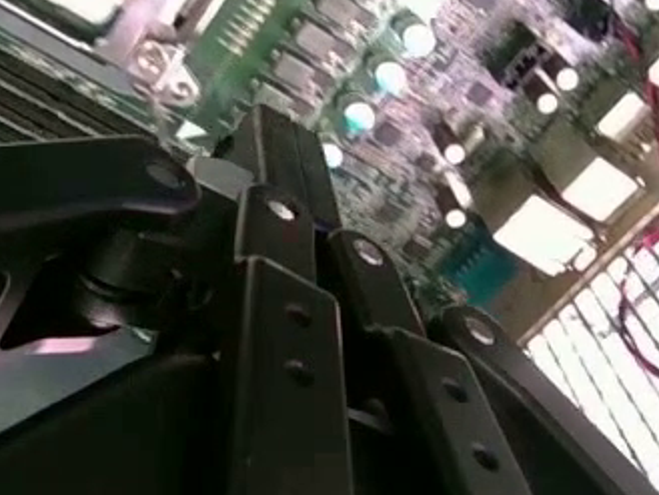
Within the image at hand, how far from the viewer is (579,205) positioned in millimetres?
226

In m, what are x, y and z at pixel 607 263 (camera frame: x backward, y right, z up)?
(-0.228, 0.075, -0.004)

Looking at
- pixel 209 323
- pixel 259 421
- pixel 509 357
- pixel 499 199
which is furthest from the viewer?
pixel 499 199

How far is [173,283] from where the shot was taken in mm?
113

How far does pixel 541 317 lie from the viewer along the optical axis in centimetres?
23.8

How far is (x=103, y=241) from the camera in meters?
0.105

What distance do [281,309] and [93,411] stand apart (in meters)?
0.027

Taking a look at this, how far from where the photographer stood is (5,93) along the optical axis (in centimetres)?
21.5

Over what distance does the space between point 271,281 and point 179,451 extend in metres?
0.028

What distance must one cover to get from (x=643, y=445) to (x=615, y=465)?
3.61 inches

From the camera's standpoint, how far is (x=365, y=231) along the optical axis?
0.842 ft

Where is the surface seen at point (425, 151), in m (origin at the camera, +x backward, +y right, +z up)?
(-0.244, 0.028, 0.029)

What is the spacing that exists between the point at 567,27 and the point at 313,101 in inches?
2.87

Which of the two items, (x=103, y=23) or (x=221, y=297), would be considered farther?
(x=103, y=23)

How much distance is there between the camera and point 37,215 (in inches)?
3.59

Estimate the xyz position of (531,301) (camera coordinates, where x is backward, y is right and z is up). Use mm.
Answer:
(-244, 58, -15)

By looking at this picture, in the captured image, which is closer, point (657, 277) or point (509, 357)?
point (509, 357)

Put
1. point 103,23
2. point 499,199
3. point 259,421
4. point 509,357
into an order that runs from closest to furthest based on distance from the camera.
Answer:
point 259,421, point 509,357, point 103,23, point 499,199

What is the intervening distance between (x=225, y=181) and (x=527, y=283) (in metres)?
0.142

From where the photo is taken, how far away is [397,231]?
0.259 meters

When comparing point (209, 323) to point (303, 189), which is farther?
point (303, 189)

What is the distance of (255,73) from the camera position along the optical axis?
22.3 centimetres

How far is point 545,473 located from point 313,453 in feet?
0.151
